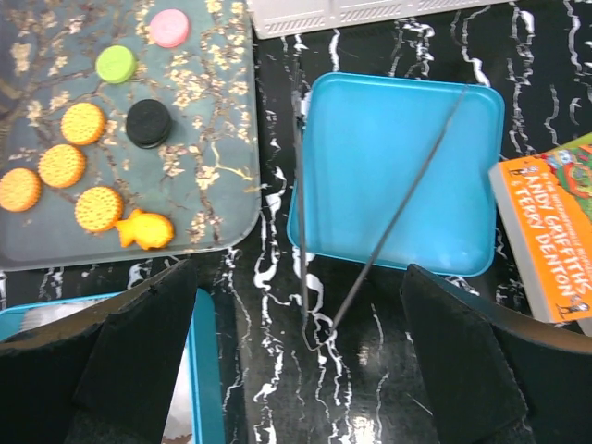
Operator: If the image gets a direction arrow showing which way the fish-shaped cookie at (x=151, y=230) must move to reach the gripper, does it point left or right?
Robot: right
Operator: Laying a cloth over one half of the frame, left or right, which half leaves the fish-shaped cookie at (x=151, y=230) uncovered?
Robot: right
